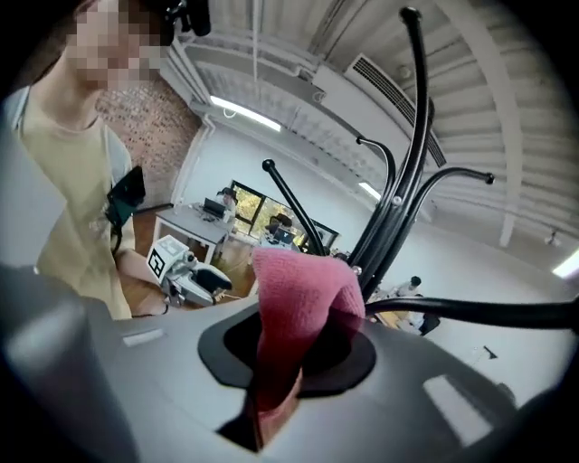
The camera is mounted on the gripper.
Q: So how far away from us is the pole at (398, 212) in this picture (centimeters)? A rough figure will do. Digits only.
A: 13
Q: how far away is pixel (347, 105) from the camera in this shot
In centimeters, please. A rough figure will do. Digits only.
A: 104
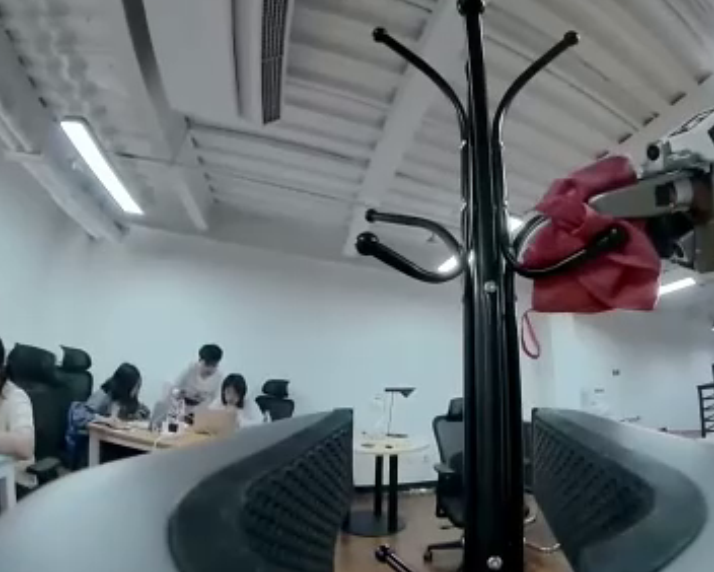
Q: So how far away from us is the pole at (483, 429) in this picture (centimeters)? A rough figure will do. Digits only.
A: 23
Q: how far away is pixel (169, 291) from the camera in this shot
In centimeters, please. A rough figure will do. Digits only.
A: 327
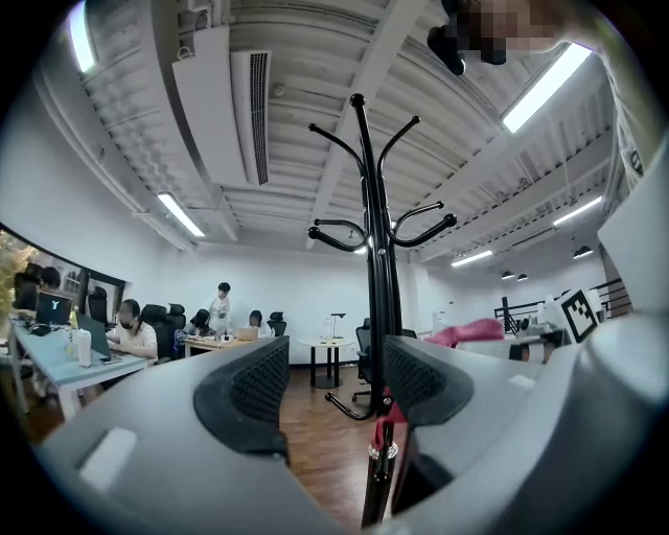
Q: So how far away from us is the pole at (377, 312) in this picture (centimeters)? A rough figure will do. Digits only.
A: 25
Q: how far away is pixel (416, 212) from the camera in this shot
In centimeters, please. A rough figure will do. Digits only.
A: 33
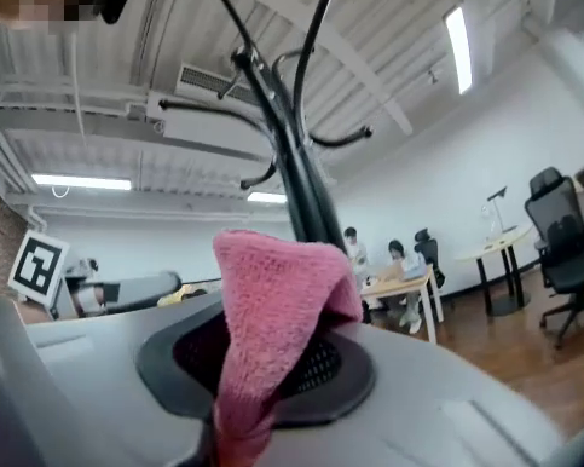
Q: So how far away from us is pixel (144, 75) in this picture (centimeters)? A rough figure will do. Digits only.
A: 90
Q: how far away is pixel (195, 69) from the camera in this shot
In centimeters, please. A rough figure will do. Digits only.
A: 91
